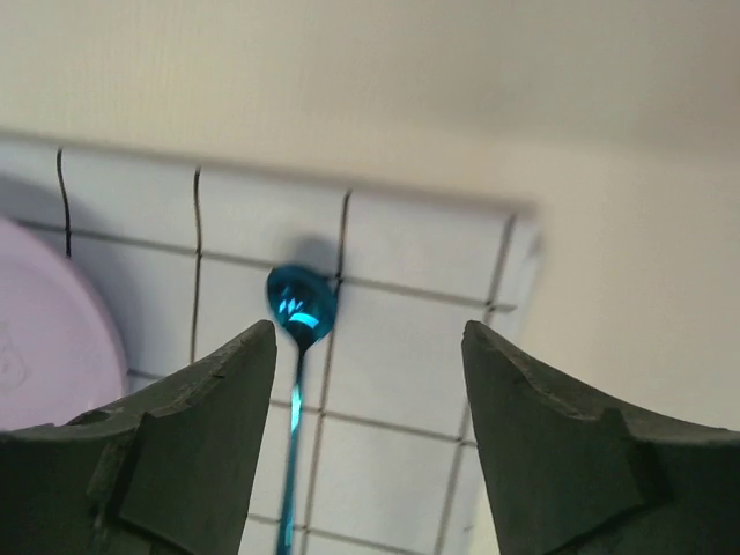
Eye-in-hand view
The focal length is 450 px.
distance camera the surface at (x=207, y=130)
I need it in cm. 24.5cm.
distance camera the surface at (x=671, y=483)
I need it in cm. 5.1cm.
distance camera the surface at (x=190, y=339)
I need it in cm. 26.9cm.
distance camera the surface at (x=124, y=272)
I need it in cm. 26.7cm.
distance camera the surface at (x=68, y=101)
I need it in cm. 25.1cm.
distance camera the surface at (x=73, y=84)
I need it in cm. 24.9cm.
The surface at (x=415, y=274) is less than 40cm from camera, true? Yes.
